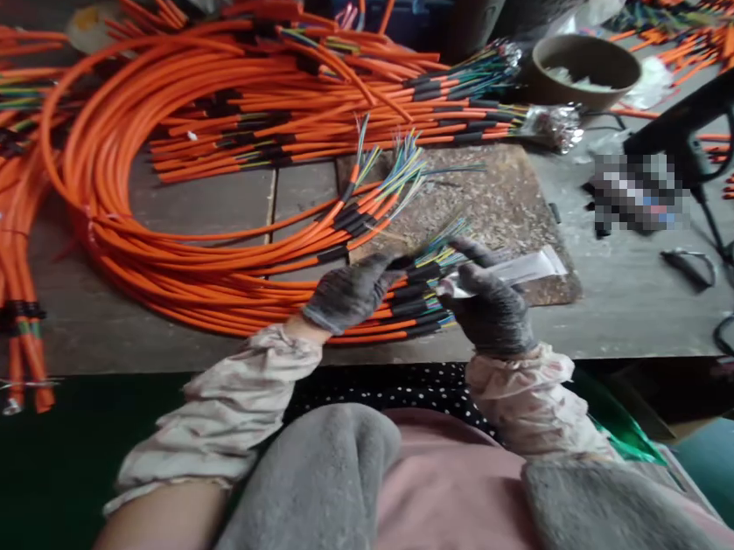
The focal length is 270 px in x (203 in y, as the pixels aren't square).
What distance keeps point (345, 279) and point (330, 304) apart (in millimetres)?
38

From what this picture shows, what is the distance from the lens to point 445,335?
0.42m

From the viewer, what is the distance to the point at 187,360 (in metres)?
0.41

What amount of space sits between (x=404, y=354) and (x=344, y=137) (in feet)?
1.67

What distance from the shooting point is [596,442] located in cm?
27.9

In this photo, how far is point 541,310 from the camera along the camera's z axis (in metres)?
0.44

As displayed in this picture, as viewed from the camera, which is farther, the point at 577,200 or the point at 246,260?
the point at 577,200

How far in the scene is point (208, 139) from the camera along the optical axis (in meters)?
0.51

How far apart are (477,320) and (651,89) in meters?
0.87

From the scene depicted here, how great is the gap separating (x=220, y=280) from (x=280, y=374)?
24.3 centimetres

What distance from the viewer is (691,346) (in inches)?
17.43

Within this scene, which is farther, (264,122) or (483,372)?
(264,122)

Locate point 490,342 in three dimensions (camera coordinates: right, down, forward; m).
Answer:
(0.126, 0.093, 0.274)

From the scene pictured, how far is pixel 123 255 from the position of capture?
16.74 inches

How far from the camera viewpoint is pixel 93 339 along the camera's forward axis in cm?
39.6

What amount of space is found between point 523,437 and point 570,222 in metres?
0.47

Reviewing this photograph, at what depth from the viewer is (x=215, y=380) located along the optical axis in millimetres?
268

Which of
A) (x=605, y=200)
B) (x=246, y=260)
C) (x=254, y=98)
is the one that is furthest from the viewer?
(x=605, y=200)

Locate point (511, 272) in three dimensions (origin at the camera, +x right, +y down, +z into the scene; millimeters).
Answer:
(135, -2, 254)

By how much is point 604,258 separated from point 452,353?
36.6cm

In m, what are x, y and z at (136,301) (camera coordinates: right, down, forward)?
(-0.353, 0.055, 0.423)

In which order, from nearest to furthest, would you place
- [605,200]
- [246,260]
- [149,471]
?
[149,471] < [246,260] < [605,200]

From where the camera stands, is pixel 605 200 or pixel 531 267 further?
pixel 605 200
